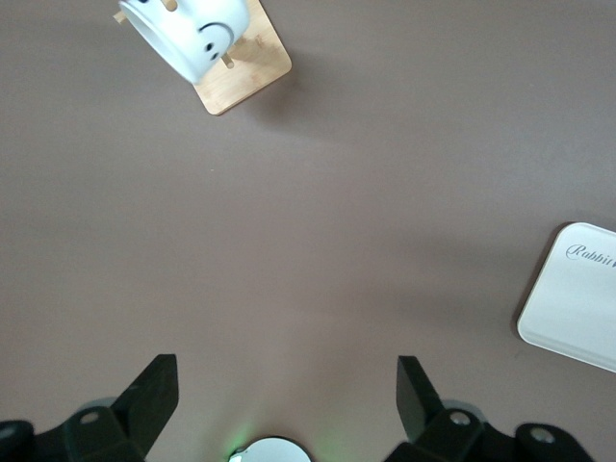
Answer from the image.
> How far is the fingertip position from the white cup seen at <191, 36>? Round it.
~31 centimetres.
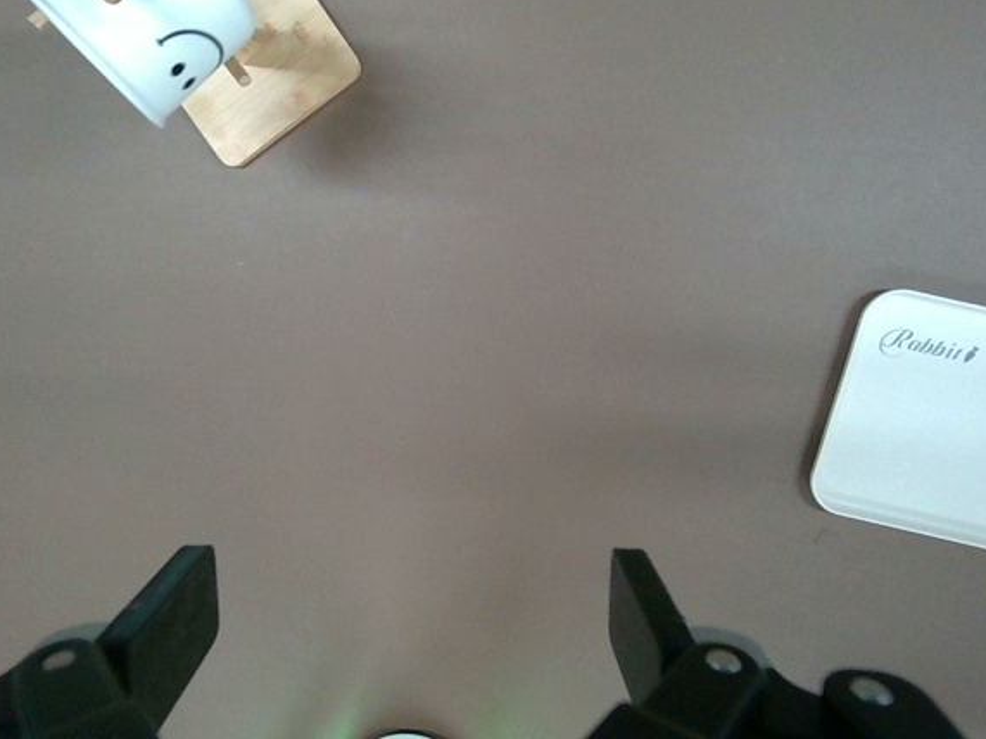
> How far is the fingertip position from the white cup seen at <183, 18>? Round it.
~32 centimetres.
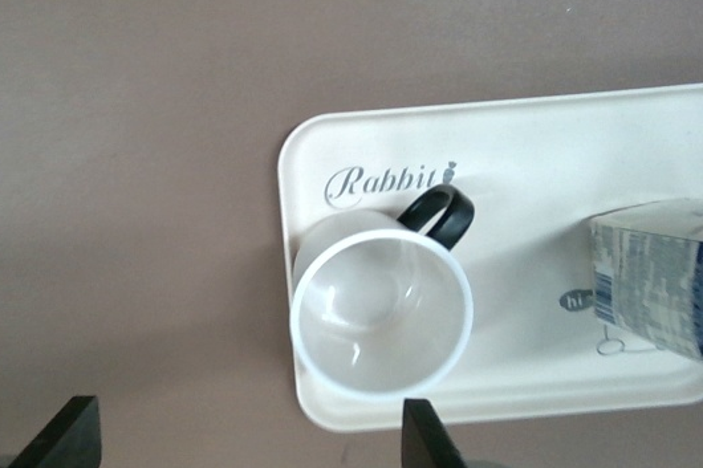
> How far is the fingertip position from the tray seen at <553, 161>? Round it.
~27 centimetres.
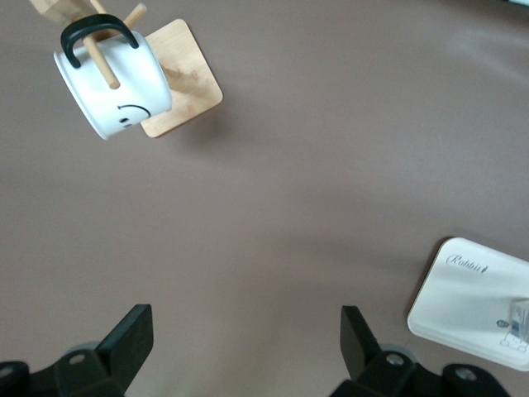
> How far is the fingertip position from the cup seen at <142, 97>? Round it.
~26 centimetres.
